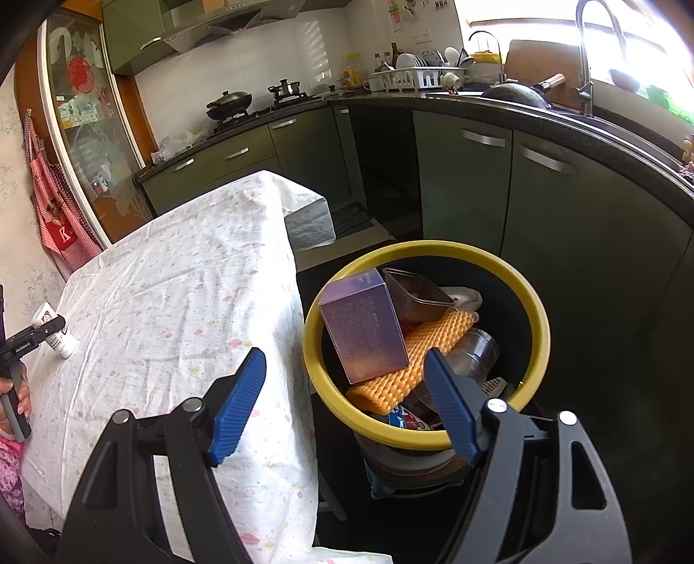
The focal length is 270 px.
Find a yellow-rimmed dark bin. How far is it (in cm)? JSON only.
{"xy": [512, 312], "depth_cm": 24.5}
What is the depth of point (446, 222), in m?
0.815
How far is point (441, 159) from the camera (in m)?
0.684
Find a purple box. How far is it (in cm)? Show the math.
Location: (355, 304)
Endpoints: (330, 337), (395, 315)
Size in pixels = sqrt((395 - 330)^2 + (337 - 315)^2) = 69 px
Physical size ≈ 5.4 cm
Distance from the camera = focal length * physical size / size in pixels = 270 * 5.4 / 69 = 21.1 cm
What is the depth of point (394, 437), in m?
0.161
